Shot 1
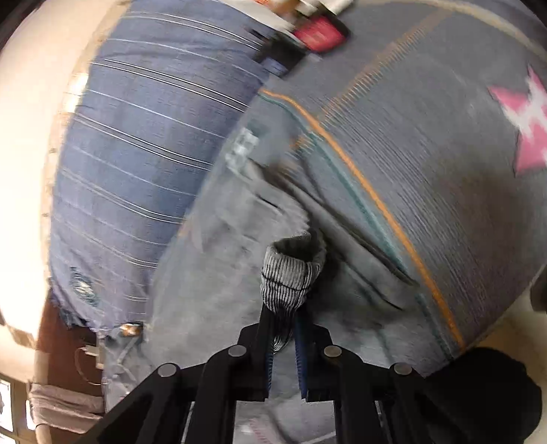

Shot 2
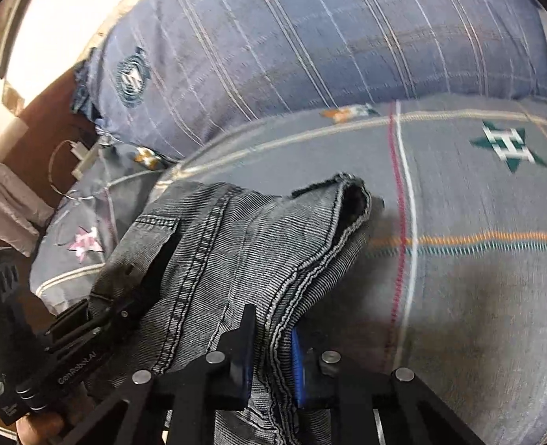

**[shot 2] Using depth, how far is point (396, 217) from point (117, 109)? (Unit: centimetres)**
65.4

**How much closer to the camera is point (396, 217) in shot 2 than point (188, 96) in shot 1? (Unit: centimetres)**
18.5

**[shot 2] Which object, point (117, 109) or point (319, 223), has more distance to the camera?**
point (117, 109)

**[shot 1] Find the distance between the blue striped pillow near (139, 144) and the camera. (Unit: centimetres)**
43.3

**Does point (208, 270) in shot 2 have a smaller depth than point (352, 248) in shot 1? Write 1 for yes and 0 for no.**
0

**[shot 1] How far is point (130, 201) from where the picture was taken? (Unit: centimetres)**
49.4

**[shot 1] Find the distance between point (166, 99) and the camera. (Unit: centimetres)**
39.1

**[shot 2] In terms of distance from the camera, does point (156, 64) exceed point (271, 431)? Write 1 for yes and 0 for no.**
1

